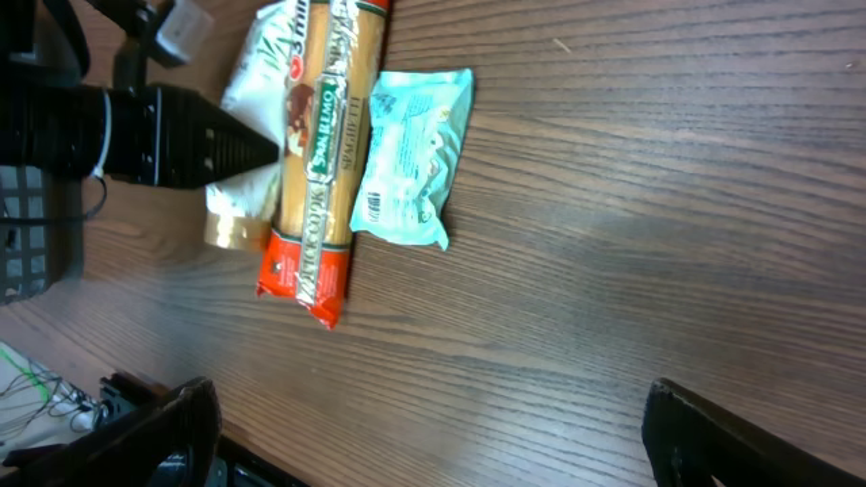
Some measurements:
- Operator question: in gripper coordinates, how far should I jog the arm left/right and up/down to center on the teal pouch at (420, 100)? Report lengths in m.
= 0.008 to the left, 0.033 up
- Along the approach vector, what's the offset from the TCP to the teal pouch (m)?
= 0.248
